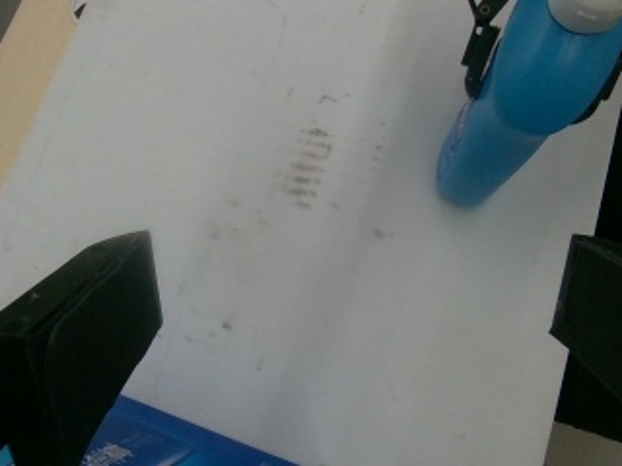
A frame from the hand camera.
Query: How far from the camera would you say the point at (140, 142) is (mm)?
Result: Around 382 millimeters.
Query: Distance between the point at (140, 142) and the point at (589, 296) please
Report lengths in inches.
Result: Close to 14.9 inches.
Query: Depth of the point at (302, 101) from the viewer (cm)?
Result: It's 37.7 centimeters away.
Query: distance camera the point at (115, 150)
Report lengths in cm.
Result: 38.3 centimeters.
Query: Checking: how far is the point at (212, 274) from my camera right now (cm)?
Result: Close to 35.1 centimeters.
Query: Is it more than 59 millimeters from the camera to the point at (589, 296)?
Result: yes
